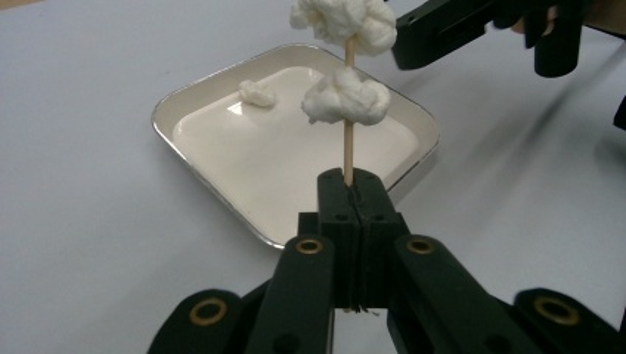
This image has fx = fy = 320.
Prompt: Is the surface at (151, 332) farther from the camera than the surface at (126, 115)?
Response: No

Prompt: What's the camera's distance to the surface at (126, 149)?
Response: 0.205 m

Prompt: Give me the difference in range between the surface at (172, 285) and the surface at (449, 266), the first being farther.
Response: 0.091 m

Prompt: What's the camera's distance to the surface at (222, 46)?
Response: 0.291 m

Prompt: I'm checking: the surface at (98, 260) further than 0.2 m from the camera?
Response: No

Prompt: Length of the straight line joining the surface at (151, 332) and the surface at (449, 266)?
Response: 0.135 m

